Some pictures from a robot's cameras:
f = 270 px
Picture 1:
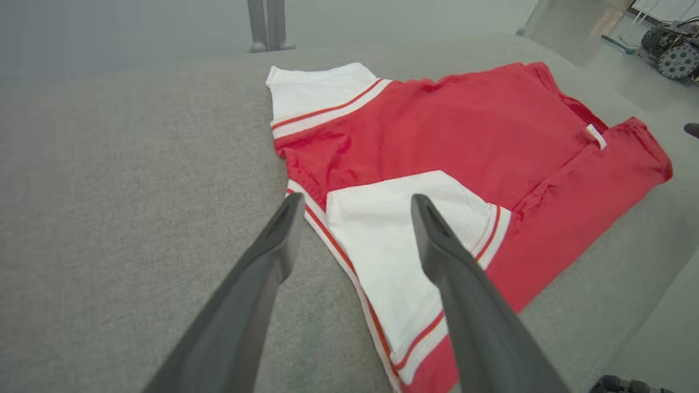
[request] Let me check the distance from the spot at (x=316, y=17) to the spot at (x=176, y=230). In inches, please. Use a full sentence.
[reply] The distance from the spot at (x=316, y=17) to the spot at (x=176, y=230) is 25.1 inches.
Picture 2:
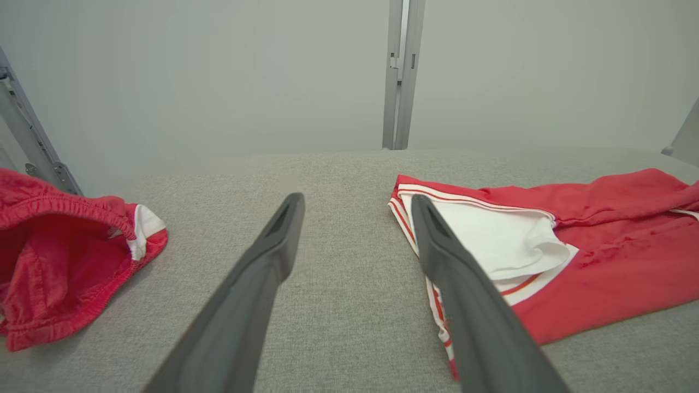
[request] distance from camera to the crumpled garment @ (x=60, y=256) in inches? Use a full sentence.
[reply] From where the picture was taken, the crumpled garment @ (x=60, y=256) is about 8.3 inches away.
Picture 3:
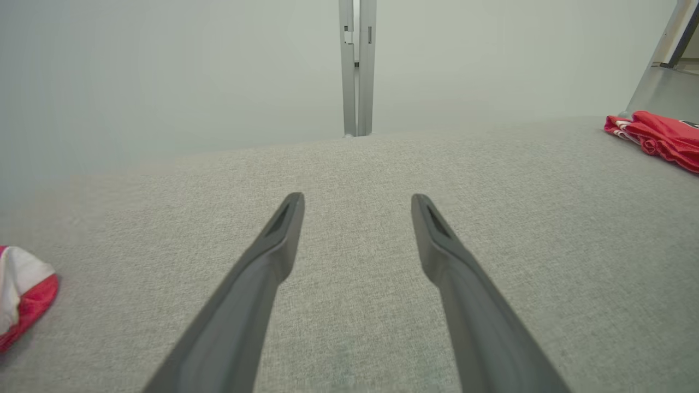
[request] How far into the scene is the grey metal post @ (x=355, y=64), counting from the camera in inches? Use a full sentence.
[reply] The z-distance from the camera to the grey metal post @ (x=355, y=64) is 25.9 inches.
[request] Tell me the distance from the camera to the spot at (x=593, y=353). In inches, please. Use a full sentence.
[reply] The picture puts the spot at (x=593, y=353) at a depth of 6.2 inches.
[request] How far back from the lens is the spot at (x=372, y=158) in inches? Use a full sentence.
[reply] The distance from the camera to the spot at (x=372, y=158) comes out to 14.0 inches.
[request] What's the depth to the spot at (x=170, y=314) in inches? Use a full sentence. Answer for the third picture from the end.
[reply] The picture puts the spot at (x=170, y=314) at a depth of 6.3 inches.
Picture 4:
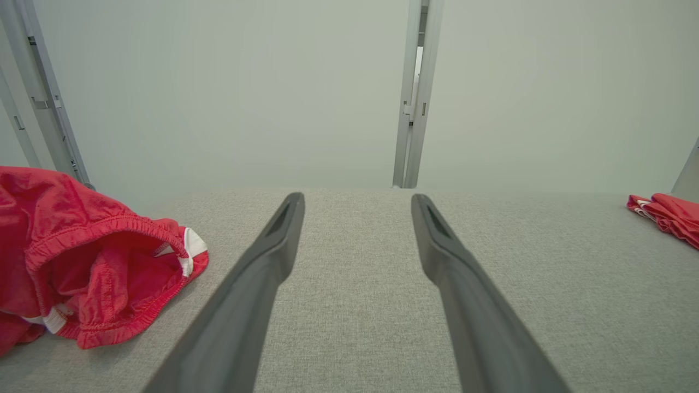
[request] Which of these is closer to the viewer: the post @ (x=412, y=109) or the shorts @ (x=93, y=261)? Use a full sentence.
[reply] In this photo, of the post @ (x=412, y=109) and the shorts @ (x=93, y=261), the one closer to the camera is the shorts.
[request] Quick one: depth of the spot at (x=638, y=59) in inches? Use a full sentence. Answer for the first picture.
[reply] Seen from the camera, the spot at (x=638, y=59) lies at a depth of 80.2 inches.
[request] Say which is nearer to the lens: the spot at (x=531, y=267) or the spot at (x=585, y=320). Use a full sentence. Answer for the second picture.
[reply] Between the spot at (x=531, y=267) and the spot at (x=585, y=320), the one closer to the camera is the spot at (x=585, y=320).
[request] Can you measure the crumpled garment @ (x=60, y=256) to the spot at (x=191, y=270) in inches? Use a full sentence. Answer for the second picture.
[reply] The segment joining the crumpled garment @ (x=60, y=256) and the spot at (x=191, y=270) has a length of 4.1 inches.
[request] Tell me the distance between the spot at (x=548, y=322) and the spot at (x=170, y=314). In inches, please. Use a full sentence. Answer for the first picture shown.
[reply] The distance of the spot at (x=548, y=322) from the spot at (x=170, y=314) is about 10.8 inches.
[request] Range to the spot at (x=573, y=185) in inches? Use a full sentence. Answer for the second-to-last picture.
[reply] The spot at (x=573, y=185) has a depth from the camera of 11.5 inches.
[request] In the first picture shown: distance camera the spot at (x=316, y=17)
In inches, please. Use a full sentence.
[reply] The z-distance from the camera to the spot at (x=316, y=17) is 25.3 inches.
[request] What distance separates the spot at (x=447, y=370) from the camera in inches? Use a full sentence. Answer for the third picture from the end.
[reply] The distance between the lens and the spot at (x=447, y=370) is 7.2 inches.
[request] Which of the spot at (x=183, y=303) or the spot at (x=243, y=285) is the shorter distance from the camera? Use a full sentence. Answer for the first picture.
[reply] Between the spot at (x=183, y=303) and the spot at (x=243, y=285), the one more in the foreground is the spot at (x=243, y=285).
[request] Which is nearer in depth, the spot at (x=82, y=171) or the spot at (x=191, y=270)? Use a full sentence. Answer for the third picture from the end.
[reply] Comparing how far the spot at (x=82, y=171) and the spot at (x=191, y=270) are from the camera, the nearer is the spot at (x=191, y=270).
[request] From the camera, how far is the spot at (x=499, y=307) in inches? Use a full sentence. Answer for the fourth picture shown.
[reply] Looking through the camera, the spot at (x=499, y=307) is about 2.5 inches away.
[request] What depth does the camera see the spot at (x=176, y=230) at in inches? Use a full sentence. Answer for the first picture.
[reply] The spot at (x=176, y=230) sits 7.5 inches from the camera.
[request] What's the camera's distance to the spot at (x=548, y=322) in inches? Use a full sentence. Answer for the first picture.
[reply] Seen from the camera, the spot at (x=548, y=322) lies at a depth of 8.0 inches.
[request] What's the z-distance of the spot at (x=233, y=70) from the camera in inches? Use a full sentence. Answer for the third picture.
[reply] The spot at (x=233, y=70) lies at roughly 24.0 inches from the camera.
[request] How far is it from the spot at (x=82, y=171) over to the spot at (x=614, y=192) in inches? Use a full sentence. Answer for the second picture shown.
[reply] Measured in 3D, the distance from the spot at (x=82, y=171) to the spot at (x=614, y=192) is 50.6 inches.
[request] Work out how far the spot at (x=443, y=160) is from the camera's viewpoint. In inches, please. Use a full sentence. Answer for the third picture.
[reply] Along the camera's viewing axis, the spot at (x=443, y=160) is 13.5 inches out.
